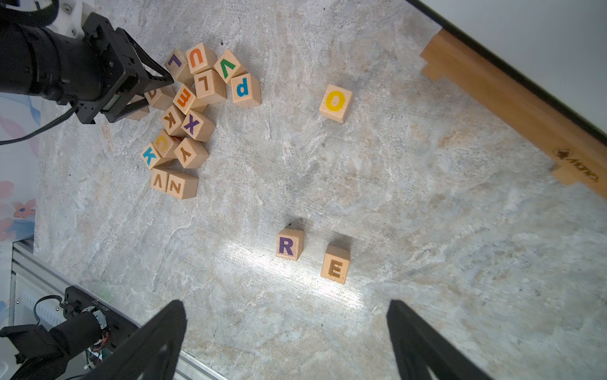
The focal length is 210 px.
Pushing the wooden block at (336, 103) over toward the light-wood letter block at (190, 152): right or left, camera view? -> left
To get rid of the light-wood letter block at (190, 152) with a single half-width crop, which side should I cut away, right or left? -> left
